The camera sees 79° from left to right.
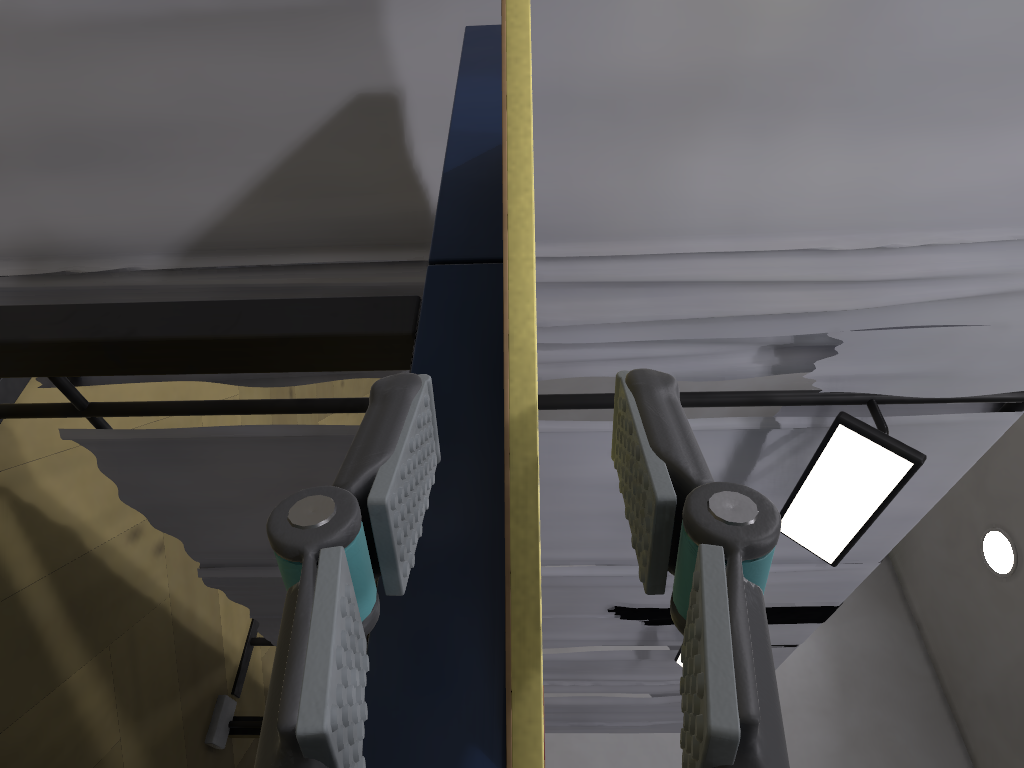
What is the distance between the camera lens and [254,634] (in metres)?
1.61

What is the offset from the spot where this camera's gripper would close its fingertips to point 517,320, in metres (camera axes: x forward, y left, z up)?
(0.017, 0.001, 0.030)

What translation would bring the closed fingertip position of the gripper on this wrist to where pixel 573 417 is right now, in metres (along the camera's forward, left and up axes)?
(3.543, -0.363, -0.185)

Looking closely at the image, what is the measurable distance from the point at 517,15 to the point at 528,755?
0.18 meters

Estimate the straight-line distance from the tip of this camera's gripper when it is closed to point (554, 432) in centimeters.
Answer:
71.4

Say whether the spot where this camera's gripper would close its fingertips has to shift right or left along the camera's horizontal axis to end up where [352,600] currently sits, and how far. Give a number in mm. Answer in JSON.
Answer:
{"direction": "left", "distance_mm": 28}

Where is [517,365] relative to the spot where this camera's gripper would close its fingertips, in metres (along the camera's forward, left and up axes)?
(0.014, 0.001, 0.019)

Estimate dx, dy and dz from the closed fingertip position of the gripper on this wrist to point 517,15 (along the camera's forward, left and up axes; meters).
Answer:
(0.034, 0.001, 0.116)

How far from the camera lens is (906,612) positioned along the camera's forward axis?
3258 mm

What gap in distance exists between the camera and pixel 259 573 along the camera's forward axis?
120.1 cm

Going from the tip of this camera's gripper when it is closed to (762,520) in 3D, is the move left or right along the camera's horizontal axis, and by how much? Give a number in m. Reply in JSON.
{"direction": "right", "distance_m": 0.036}

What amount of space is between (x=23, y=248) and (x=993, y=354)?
1.05 m

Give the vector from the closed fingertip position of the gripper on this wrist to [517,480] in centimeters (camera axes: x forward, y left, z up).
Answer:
(0.9, 0.1, -0.8)

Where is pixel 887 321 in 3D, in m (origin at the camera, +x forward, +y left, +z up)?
(0.681, -0.414, 0.069)

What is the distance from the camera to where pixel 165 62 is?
1.576 feet

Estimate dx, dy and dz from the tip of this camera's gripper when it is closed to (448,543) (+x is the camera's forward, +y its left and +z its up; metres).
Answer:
(0.032, 0.020, -0.029)

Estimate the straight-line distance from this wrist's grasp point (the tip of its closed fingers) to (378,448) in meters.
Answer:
0.03

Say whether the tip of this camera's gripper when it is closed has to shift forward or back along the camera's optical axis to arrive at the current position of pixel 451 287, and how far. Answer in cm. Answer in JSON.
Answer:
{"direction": "forward", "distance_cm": 10.0}

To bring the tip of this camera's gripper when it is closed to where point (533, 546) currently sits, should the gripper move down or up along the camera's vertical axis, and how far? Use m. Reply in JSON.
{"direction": "down", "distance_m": 0.023}
